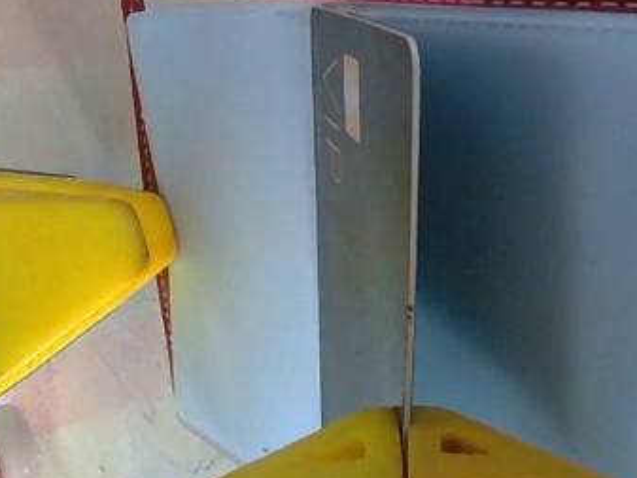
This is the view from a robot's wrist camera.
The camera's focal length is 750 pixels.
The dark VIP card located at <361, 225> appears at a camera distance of 10.1 cm.
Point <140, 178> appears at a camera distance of 19.1 cm.
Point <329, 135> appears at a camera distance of 11.1 cm.
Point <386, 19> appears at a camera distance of 10.0 cm.
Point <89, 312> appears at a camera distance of 14.2 cm.
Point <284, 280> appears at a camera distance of 13.7 cm.
